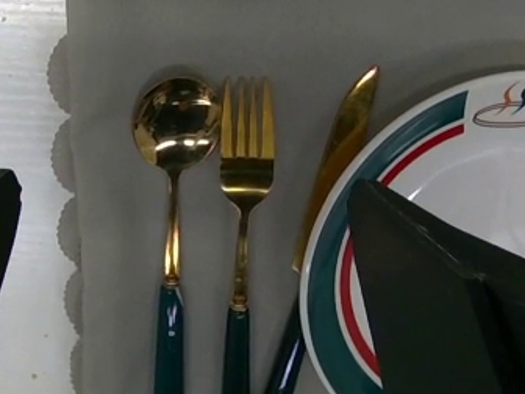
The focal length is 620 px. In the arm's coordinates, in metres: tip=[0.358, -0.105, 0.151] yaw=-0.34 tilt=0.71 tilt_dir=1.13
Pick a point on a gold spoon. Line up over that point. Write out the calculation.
Gold spoon: pixel (175, 122)
Spot straight below the gripper: (169, 111)
Offset right in the image ~ 0.003 m
Offset up in the image ~ -0.005 m
Image right, in the arm's axes = (cos(yaw), sin(yaw)) = (cos(-0.34), sin(-0.34)) = (0.943, -0.333)
Image up, in the arm's axes = (-sin(yaw), cos(yaw)) = (0.333, 0.943)
Move = offset right * image right + offset up * image up = 0.003 * (0.943, -0.333) + (-0.005) * (0.333, 0.943) = (0.001, -0.006) m
Target = tip + move = (0.358, -0.105) + (0.001, -0.006) = (0.359, -0.111) m
Distance to move = sqrt(0.001**2 + (-0.006)**2) = 0.006 m
Lined up already (within 0.02 m)? 0.006 < 0.02, so yes
